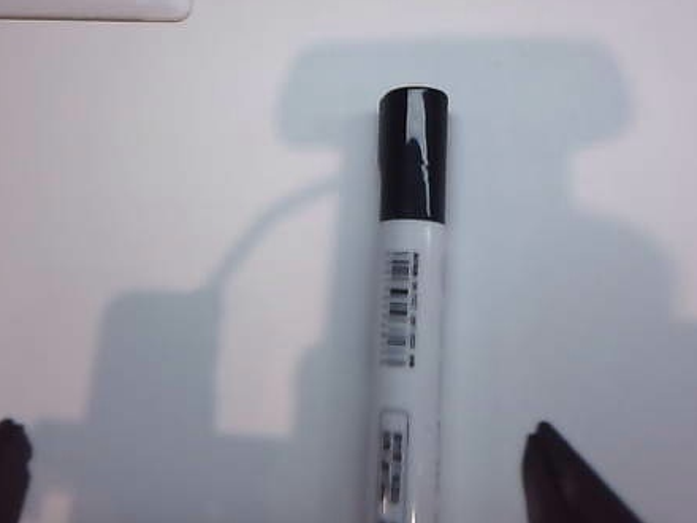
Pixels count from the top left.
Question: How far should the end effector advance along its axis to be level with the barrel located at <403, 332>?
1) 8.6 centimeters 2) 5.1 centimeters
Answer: 2

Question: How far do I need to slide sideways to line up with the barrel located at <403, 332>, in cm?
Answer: right 2.0 centimeters

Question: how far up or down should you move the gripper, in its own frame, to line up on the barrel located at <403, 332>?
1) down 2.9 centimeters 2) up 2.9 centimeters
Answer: 1

